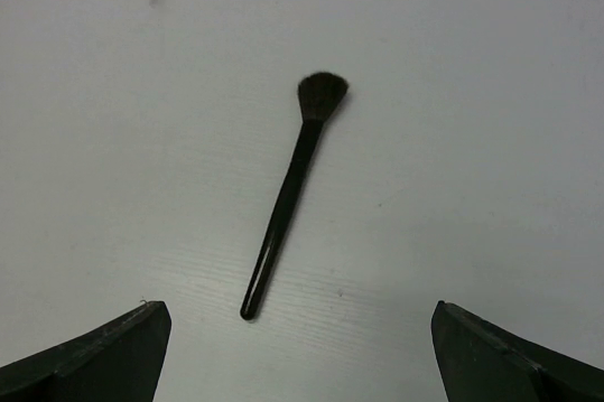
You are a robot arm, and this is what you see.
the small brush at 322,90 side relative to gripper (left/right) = right
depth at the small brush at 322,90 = 32.7 centimeters
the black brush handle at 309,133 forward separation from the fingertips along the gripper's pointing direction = 19.1 centimeters
